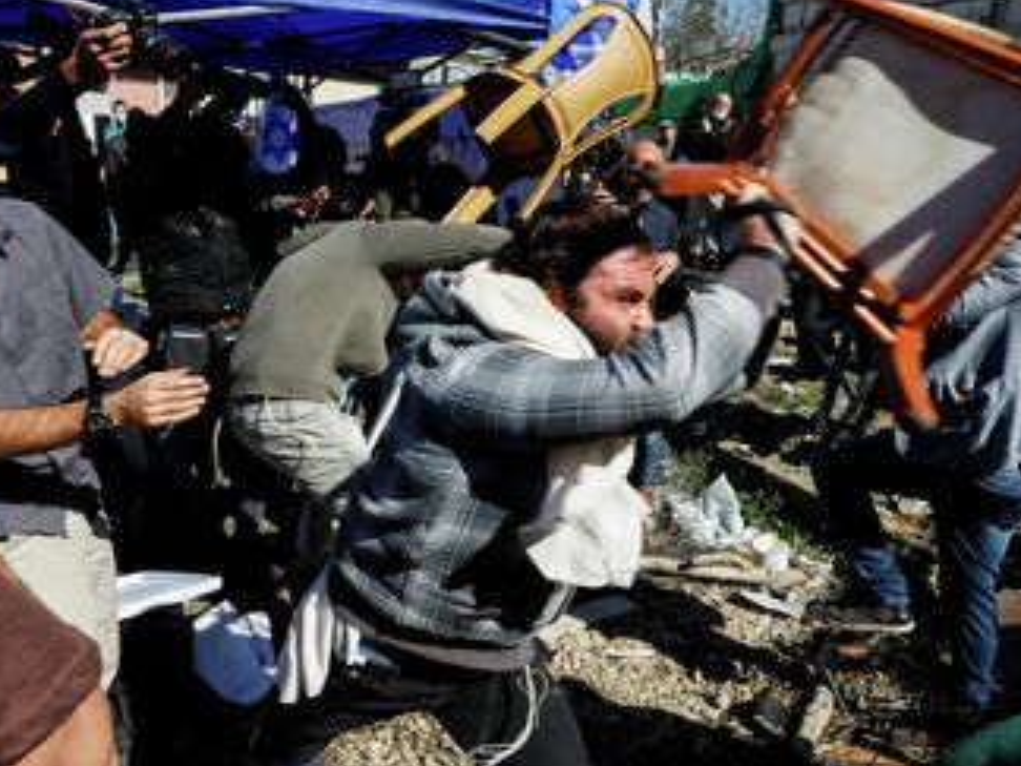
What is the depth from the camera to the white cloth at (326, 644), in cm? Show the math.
Edges: (321, 570), (321, 692)
Physical span across the line of sight ≈ 25.6 cm
Apparent span = 692 − 570 = 122 px
Focal length ≈ 920 px
Distance = focal length × physical span / apparent span = 920 × 25.6 / 122 = 193.0 cm
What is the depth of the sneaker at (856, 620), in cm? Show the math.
Edges: (809, 615), (915, 621)
Physical span across the line of sight ≈ 37.9 cm
Apparent span = √((915 − 809)² + (621 − 615)²) = 106 px
Distance = focal length × physical span / apparent span = 920 × 37.9 / 106 = 328.9 cm
